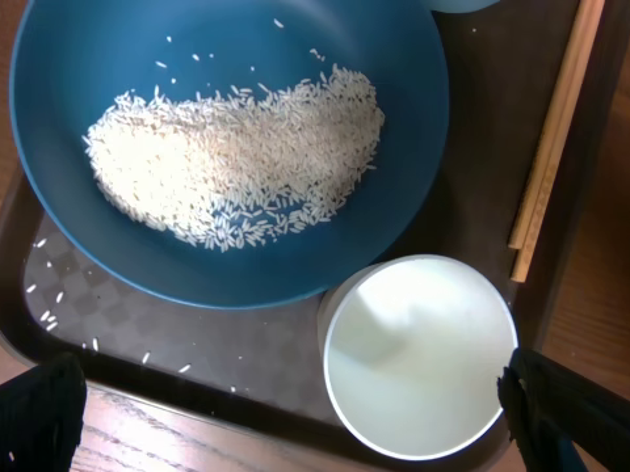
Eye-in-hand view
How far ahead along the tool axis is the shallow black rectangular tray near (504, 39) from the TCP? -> Estimated 21.5 centimeters.
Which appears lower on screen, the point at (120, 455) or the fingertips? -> In the camera image, the point at (120, 455) appears lower than the fingertips.
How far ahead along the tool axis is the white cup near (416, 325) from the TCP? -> Estimated 12.4 centimeters.
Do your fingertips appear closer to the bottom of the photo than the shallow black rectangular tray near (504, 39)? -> Yep.
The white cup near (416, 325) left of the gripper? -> nope
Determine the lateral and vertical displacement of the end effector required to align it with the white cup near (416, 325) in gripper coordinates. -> Move the gripper 7.2 centimeters to the right and 7.5 centimeters down.
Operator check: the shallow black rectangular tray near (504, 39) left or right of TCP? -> That's right.
